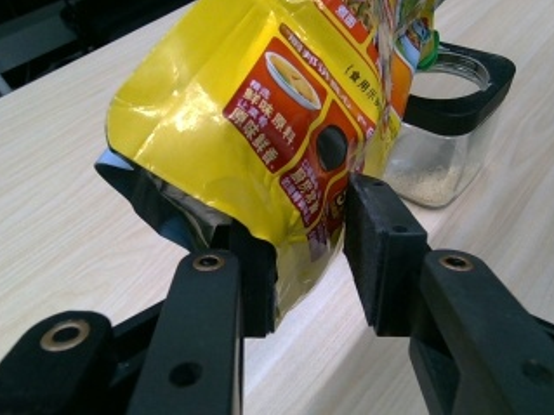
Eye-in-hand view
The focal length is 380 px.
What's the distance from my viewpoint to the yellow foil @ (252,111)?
The depth is 8.8 centimeters.
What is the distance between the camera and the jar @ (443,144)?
I'd say 21.8 centimeters.
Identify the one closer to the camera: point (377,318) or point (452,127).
Point (377,318) is the nearer one.
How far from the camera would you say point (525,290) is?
Roughly 21.4 centimeters from the viewpoint.
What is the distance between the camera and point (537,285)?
Close to 21.5 centimeters.
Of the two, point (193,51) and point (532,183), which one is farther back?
Point (532,183) is the farther one.
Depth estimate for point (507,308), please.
The depth is 6.0 centimeters.
